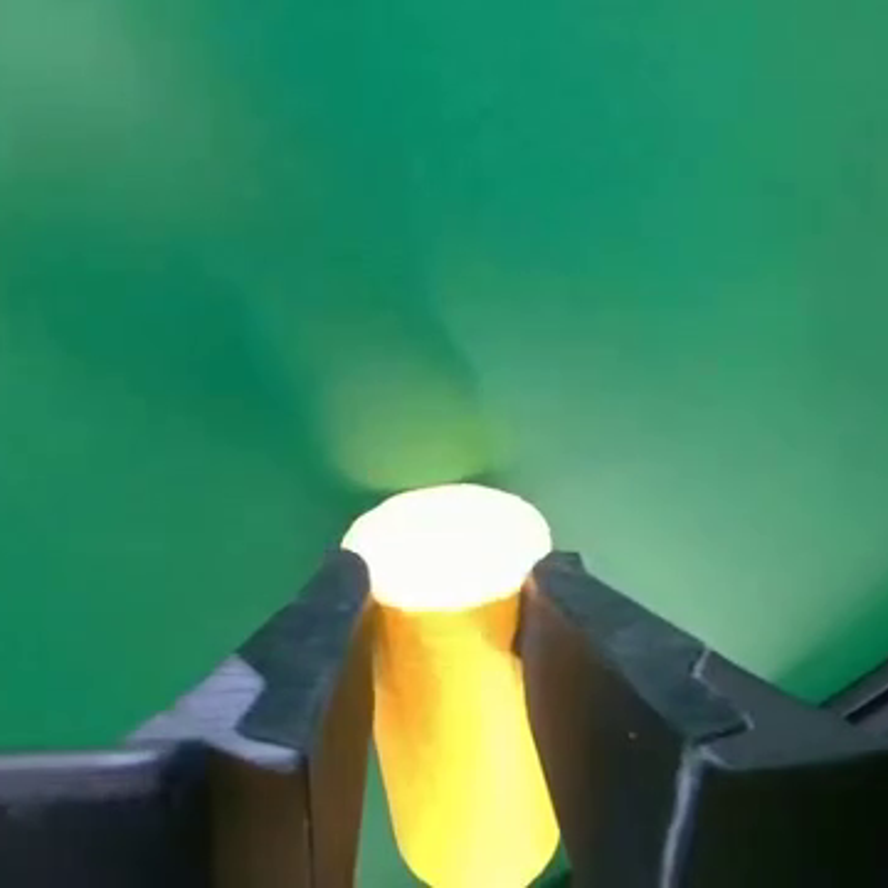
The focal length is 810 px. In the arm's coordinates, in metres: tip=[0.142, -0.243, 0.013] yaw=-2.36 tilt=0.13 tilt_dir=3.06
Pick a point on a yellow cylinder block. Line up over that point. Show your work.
Yellow cylinder block: pixel (442, 667)
Going straight down, the gripper lands at: (457, 582)
Gap right in the picture ≈ -0.003 m
Gap up in the picture ≈ -0.008 m
Picture right, in the arm's axes = (cos(yaw), sin(yaw)) = (cos(-2.36), sin(-2.36)) = (-0.710, -0.704)
Picture up, in the arm's axes = (-sin(yaw), cos(yaw)) = (0.704, -0.710)
Move = gap right * picture right + gap up * picture up = -0.003 * (-0.710, -0.704) + (-0.008) * (0.704, -0.710) = (-0.004, 0.008) m
New position = tip + move = (0.142, -0.243) + (-0.004, 0.008) = (0.138, -0.235) m
Length of the move = sqrt((-0.004)^2 + 0.008^2) = 0.009 m
Lined up already (within 0.02 m)? 0.009 < 0.02, so yes
